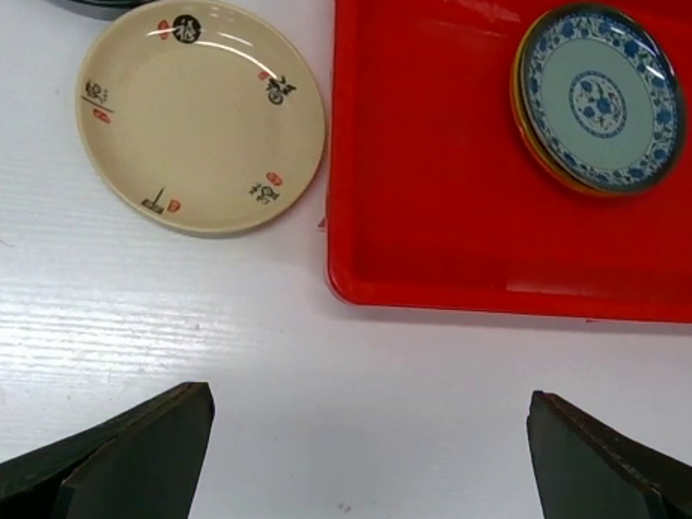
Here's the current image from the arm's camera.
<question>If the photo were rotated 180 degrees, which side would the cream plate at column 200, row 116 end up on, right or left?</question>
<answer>right</answer>
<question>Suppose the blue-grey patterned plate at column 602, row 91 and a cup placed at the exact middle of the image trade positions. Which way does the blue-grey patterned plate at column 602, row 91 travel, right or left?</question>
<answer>left</answer>
